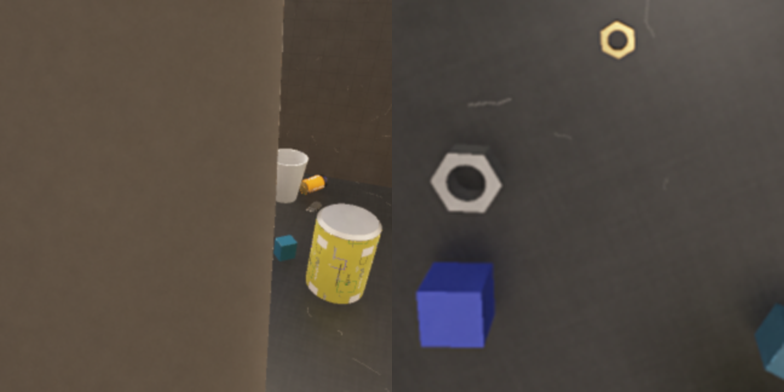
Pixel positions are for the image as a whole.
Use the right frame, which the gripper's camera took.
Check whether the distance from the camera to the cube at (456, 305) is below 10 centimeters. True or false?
False
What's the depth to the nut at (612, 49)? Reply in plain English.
The nut at (612, 49) sits about 28.4 centimeters away.
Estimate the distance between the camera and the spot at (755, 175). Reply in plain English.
Approximately 30.7 centimeters.
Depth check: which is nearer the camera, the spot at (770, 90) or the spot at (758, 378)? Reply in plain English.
The spot at (770, 90) is nearer.
